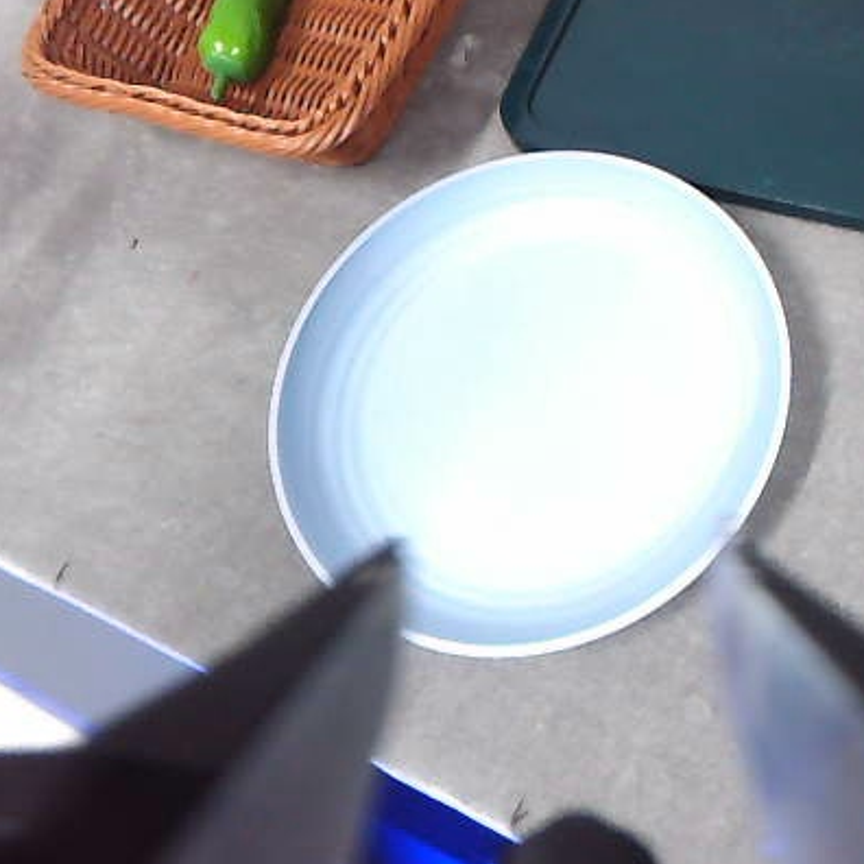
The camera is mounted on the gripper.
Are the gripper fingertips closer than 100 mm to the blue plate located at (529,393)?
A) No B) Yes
A) No
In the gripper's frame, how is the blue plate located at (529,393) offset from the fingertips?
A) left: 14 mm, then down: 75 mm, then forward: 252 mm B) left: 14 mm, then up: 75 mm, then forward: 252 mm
A) left: 14 mm, then down: 75 mm, then forward: 252 mm
